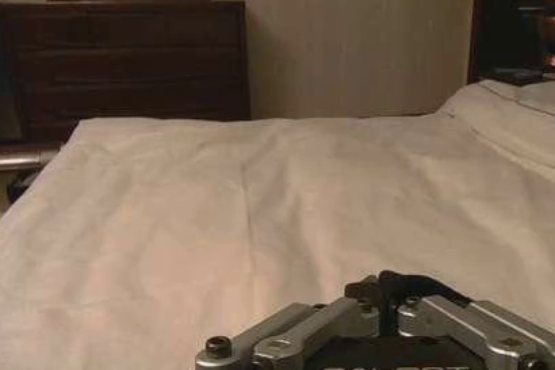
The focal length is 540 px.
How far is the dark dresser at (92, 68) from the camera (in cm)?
250.5
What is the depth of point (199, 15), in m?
2.629
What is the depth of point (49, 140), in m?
2.637
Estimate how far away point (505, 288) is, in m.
0.678
